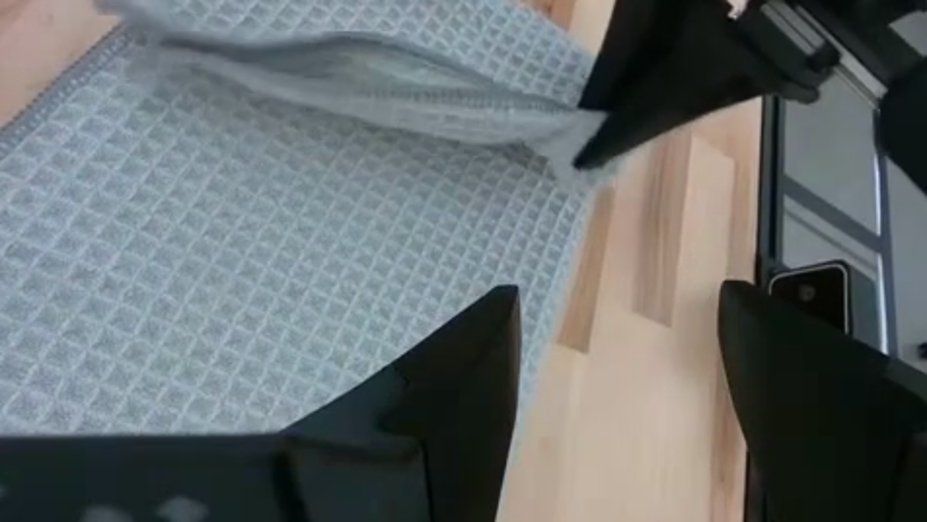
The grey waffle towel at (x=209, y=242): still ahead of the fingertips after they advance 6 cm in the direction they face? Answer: yep
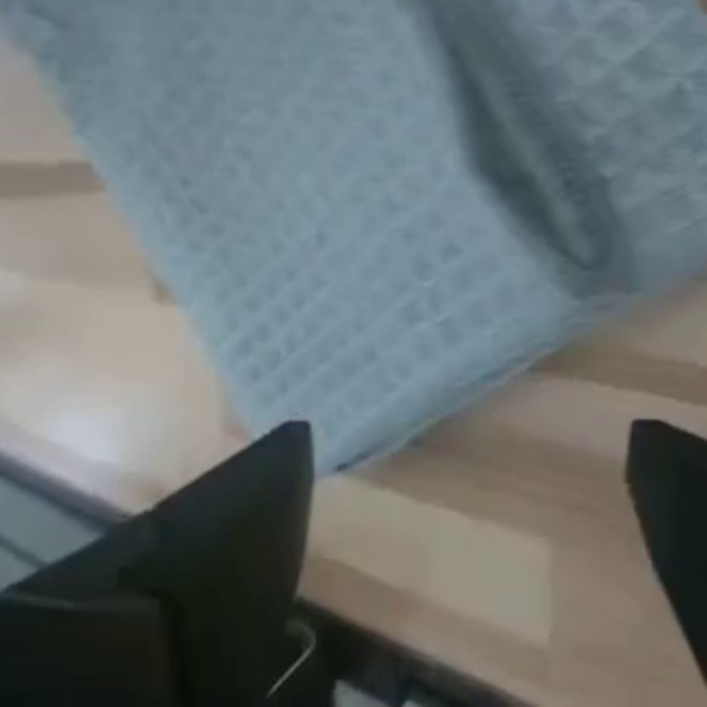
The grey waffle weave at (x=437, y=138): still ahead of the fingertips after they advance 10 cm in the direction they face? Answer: nope
